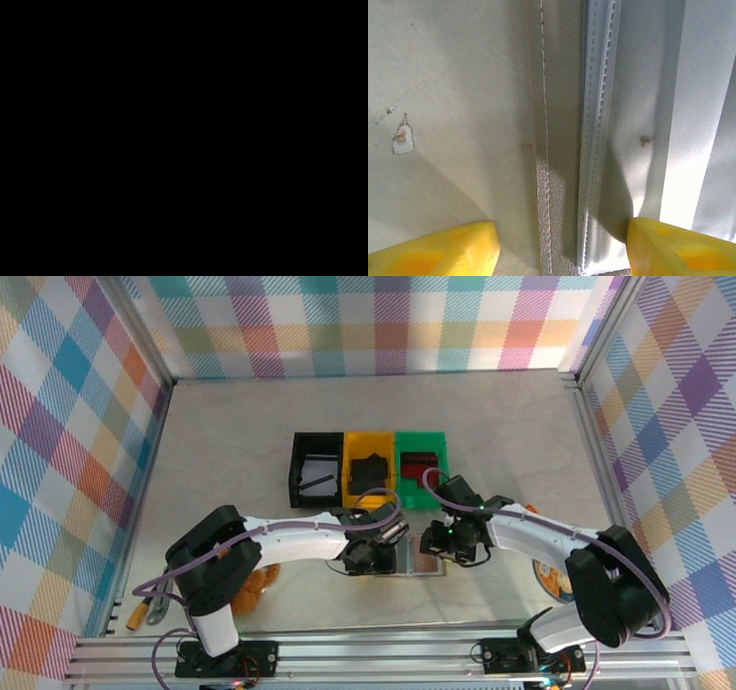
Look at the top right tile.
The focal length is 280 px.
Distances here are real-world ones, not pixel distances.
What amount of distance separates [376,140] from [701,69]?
0.295 feet

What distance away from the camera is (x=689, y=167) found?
3.49 inches

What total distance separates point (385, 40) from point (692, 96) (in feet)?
0.267

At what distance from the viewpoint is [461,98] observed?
7.5 centimetres

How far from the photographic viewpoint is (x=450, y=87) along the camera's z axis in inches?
2.90

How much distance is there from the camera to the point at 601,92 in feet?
0.240

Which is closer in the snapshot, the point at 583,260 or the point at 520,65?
the point at 520,65

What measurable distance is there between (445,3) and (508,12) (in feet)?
0.050

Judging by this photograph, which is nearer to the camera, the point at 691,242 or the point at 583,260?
the point at 691,242

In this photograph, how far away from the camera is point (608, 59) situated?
0.229ft

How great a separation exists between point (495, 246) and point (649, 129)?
62 mm

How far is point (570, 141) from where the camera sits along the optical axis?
79mm

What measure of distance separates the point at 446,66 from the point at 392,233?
0.053m

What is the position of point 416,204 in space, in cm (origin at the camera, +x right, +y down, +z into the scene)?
(-4.0, 1.9, 8.4)

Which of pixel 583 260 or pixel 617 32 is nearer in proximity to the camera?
pixel 617 32

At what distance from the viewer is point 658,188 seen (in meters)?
0.089

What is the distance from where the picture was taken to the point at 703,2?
0.226 feet

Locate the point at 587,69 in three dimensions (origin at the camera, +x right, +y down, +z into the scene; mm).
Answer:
(9, -17, 71)

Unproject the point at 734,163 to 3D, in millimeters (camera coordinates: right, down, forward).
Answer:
(60, 8, 92)

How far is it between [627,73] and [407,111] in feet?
0.191

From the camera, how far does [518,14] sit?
70mm
